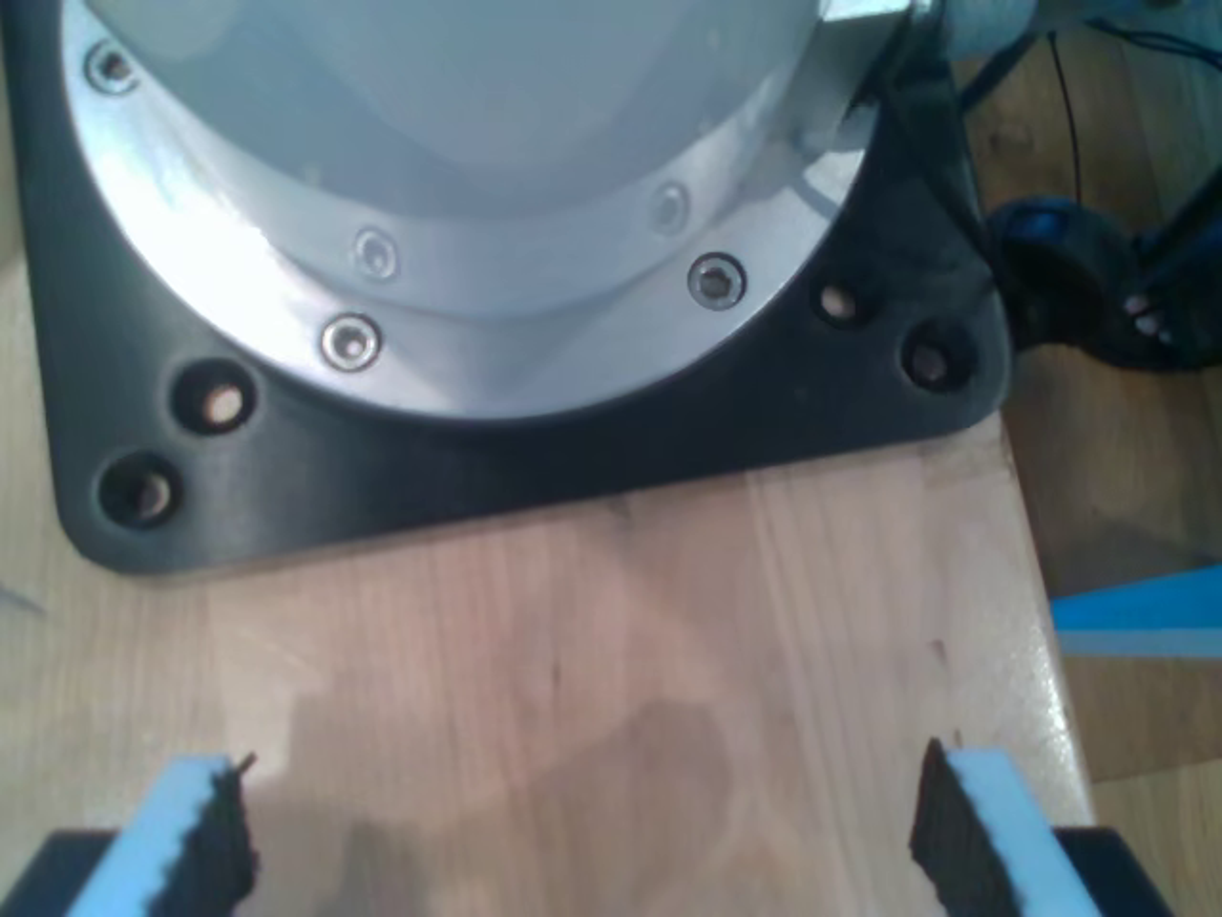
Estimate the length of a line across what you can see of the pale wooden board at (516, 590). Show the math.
Physical span ~ 15.8 cm
Opposite edges: (20, 590), (1041, 590)
Apparent span = 1041 - 20 = 1021 px
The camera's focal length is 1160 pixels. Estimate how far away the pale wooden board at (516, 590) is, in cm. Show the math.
Distance from the camera = focal length * physical span / apparent span = 1160 * 15.8 / 1021 = 18.0 cm
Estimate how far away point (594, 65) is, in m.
0.11
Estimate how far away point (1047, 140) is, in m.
1.09
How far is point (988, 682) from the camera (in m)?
0.18
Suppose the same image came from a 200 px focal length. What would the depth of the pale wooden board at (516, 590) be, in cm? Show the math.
Distance from the camera = focal length * physical span / apparent span = 200 * 15.8 / 1021 = 3.1 cm
